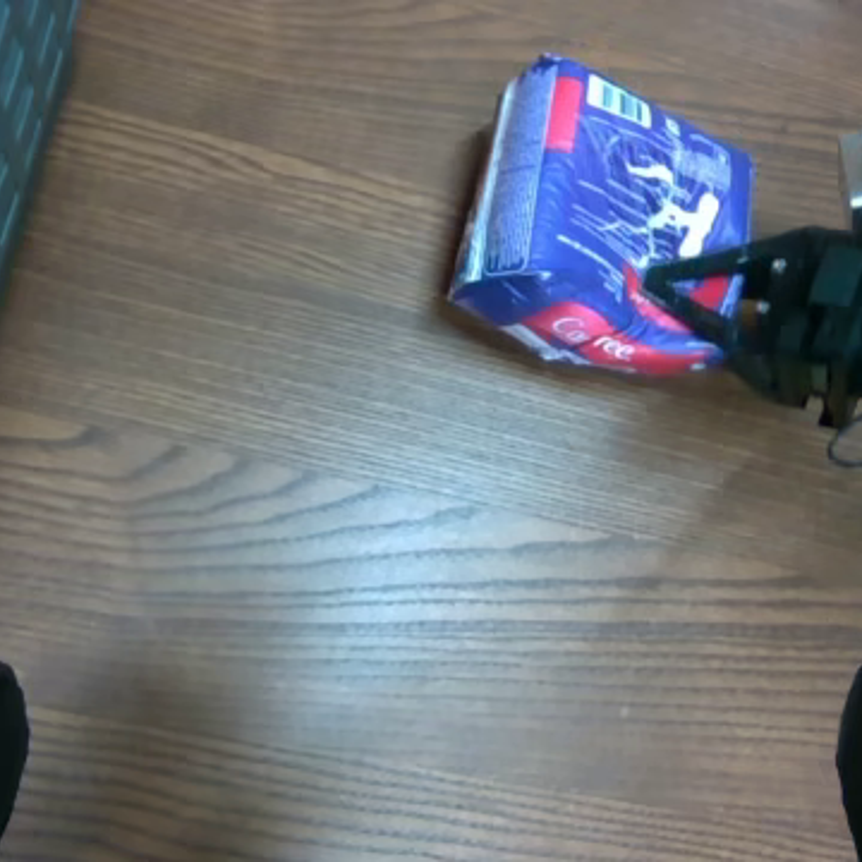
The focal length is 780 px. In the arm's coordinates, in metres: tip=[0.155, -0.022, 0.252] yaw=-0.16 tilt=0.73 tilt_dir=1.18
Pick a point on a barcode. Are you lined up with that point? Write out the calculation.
Barcode: pixel (611, 96)
Where the gripper would land if lowered vertically: (302, 650)
Offset right in the picture ~ 0.132 m
Offset up in the picture ~ 0.256 m
Picture right, in the arm's axes = (cos(yaw), sin(yaw)) = (cos(-0.16), sin(-0.16)) = (0.987, -0.159)
Picture up, in the arm's axes = (-sin(yaw), cos(yaw)) = (0.159, 0.987)
Move = offset right * picture right + offset up * picture up = 0.132 * (0.987, -0.159) + 0.256 * (0.159, 0.987) = (0.171, 0.232) m
Goal = tip + move = (0.155, -0.022) + (0.171, 0.232) = (0.326, 0.210) m
Distance to move = sqrt(0.171**2 + 0.232**2) = 0.288 m
Lined up (within 0.02 m)? 0.288 >= 0.02, so no
